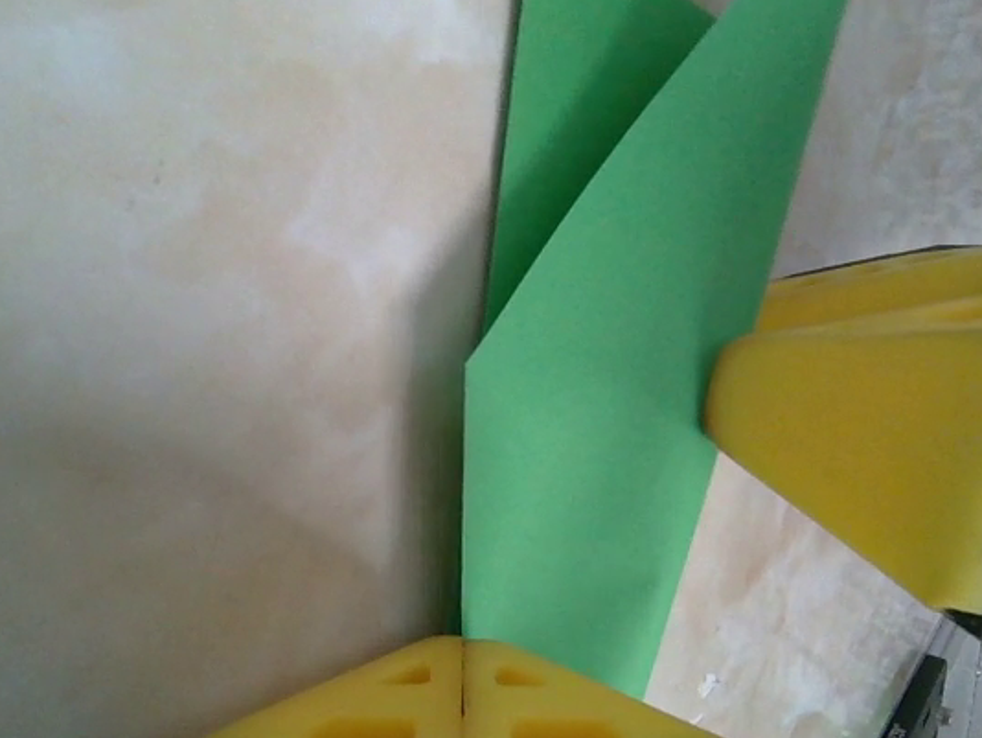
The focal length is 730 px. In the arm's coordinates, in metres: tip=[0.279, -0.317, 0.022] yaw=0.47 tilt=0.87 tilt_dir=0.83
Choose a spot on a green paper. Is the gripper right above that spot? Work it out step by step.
Green paper: at (589, 453)
Spot straight below the gripper: (422, 657)
Gap right in the picture ≈ 0.020 m
Gap up in the picture ≈ 0.028 m
Picture right, in the arm's axes = (cos(yaw), sin(yaw)) = (cos(0.47), sin(0.47)) = (0.892, 0.453)
Picture up, in the arm's axes = (-sin(yaw), cos(yaw)) = (-0.453, 0.892)
Move = gap right × picture right + gap up × picture up = 0.020 × (0.892, 0.453) + 0.028 × (-0.453, 0.892) = (0.005, 0.034) m
Goal = tip + move = (0.279, -0.317) + (0.005, 0.034) = (0.284, -0.283) m
Distance to move = √(0.005² + 0.034²) = 0.034 m
Lined up (within 0.02 m)? 0.034 ≥ 0.02, so no
